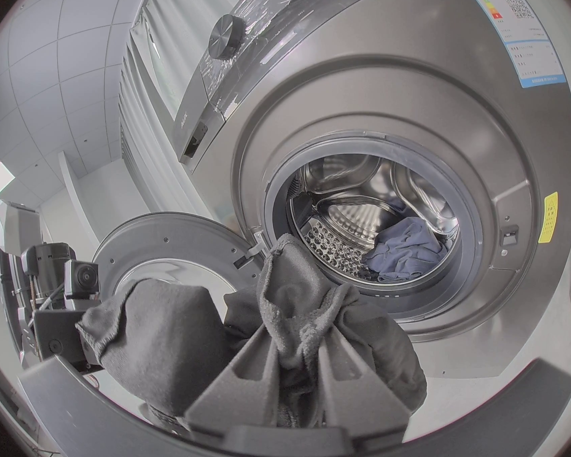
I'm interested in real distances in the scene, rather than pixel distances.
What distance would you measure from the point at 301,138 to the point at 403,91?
0.12m

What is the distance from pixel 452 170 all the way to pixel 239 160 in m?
0.27

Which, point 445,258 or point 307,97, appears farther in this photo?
point 445,258

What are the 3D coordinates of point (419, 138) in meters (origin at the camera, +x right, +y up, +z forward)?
(0.118, 0.079, 0.117)

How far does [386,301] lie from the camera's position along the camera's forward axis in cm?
30.1

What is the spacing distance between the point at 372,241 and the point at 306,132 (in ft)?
1.53

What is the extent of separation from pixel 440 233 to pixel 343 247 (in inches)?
11.72

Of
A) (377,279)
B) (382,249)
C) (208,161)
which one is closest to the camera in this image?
(208,161)

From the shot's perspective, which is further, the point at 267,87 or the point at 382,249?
the point at 382,249

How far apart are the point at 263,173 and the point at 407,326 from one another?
0.37 metres

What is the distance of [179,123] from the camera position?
29.1 cm

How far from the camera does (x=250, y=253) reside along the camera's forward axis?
0.34m

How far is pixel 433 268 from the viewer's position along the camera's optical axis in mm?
245

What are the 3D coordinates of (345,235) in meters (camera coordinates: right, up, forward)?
(0.206, -0.026, 0.582)

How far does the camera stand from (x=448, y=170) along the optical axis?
0.366ft

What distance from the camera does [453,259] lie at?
19.5cm

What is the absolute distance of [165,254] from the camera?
0.947ft

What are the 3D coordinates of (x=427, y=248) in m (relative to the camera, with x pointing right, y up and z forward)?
(0.312, -0.046, 0.316)

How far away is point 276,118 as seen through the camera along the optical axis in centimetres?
18.9

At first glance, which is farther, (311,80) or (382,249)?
(382,249)

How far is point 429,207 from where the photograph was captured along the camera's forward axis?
0.37m

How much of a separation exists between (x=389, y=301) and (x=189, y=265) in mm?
391

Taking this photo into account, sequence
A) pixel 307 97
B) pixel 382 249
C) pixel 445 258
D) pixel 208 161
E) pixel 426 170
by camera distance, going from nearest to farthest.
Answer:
1. pixel 426 170
2. pixel 307 97
3. pixel 445 258
4. pixel 208 161
5. pixel 382 249
